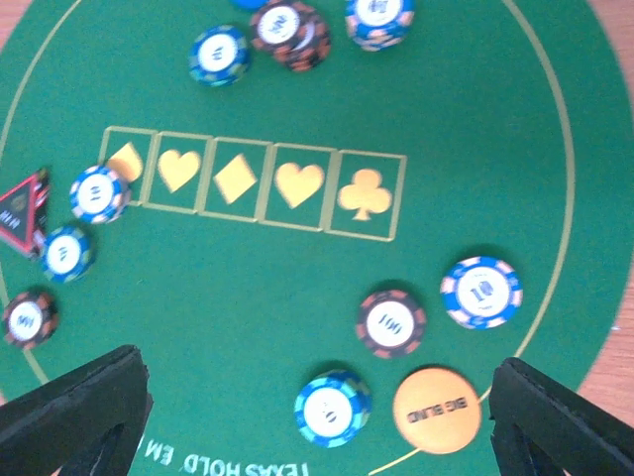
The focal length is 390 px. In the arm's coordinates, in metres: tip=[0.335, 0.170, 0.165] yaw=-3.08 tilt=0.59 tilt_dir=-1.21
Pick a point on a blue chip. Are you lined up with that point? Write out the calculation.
Blue chip: at (480, 290)
Where the gripper would land: (368, 320)
Gap right in the image ≈ 0.063 m
Gap up in the image ≈ 0.019 m
Image right, in the arm's axes = (cos(yaw), sin(yaw)) = (cos(-3.08), sin(-3.08)) = (-0.998, -0.062)
Image up, in the arm's axes = (-sin(yaw), cos(yaw)) = (0.062, -0.998)
Move = gap right × image right + gap up × image up = 0.063 × (-0.998, -0.062) + 0.019 × (0.062, -0.998) = (-0.062, -0.023) m
Goal = tip + move = (0.335, 0.170) + (-0.062, -0.023) = (0.273, 0.147) m
Distance to move = √((-0.062)² + (-0.023)²) = 0.066 m
Lined up (within 0.02 m)? 0.066 ≥ 0.02, so no
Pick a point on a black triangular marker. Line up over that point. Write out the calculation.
Black triangular marker: at (23, 203)
Where the gripper would land: (368, 320)
Gap right in the image ≈ -0.259 m
Gap up in the image ≈ 0.078 m
Image right, in the arm's axes = (cos(yaw), sin(yaw)) = (cos(-3.08), sin(-3.08)) = (-0.998, -0.062)
Image up, in the arm's axes = (-sin(yaw), cos(yaw)) = (0.062, -0.998)
Move = gap right × image right + gap up × image up = -0.259 × (-0.998, -0.062) + 0.078 × (0.062, -0.998) = (0.263, -0.062) m
Goal = tip + move = (0.335, 0.170) + (0.263, -0.062) = (0.598, 0.108) m
Distance to move = √(0.263² + (-0.062)²) = 0.270 m
Lined up before moving (within 0.02 m)? 0.270 ≥ 0.02, so no
